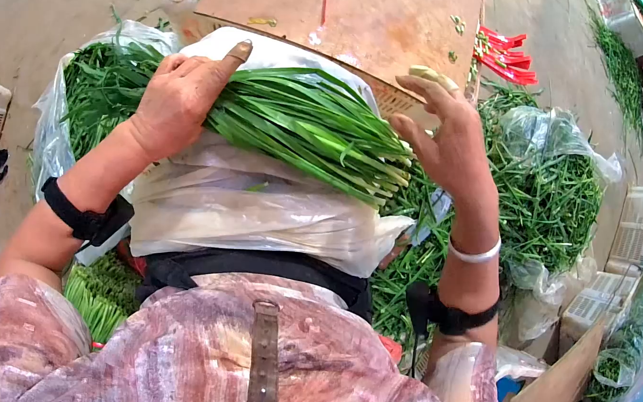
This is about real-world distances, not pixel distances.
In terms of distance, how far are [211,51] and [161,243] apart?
0.25 m

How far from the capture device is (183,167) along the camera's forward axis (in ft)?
1.09

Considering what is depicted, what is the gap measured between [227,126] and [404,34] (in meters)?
0.33

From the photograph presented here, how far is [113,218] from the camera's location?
27.6 centimetres

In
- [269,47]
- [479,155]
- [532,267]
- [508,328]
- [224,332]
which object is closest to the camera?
[224,332]

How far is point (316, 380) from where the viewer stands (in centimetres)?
18.5

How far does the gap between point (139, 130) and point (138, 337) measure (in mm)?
194

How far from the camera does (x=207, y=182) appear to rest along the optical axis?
33.7 centimetres

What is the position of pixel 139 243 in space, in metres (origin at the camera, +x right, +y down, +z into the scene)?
(-0.247, 0.060, 0.341)

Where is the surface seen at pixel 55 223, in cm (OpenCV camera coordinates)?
(-25.8, 2.5, 19.6)

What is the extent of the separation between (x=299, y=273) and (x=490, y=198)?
0.23 m

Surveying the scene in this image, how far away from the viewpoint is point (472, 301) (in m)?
0.27

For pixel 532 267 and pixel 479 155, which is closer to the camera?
pixel 479 155

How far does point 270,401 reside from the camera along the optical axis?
157 millimetres

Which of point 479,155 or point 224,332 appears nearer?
point 224,332

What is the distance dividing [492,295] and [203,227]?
0.34 meters

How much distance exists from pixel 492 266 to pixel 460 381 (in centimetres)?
12.0

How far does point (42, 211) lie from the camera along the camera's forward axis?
189mm

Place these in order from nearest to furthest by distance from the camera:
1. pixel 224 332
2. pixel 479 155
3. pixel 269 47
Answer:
pixel 224 332, pixel 479 155, pixel 269 47

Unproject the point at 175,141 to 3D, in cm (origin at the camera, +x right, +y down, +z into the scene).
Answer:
(-14.3, -5.8, 25.9)

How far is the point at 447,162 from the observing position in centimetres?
23.9

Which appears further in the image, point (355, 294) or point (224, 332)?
point (355, 294)

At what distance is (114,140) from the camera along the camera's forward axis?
230 millimetres
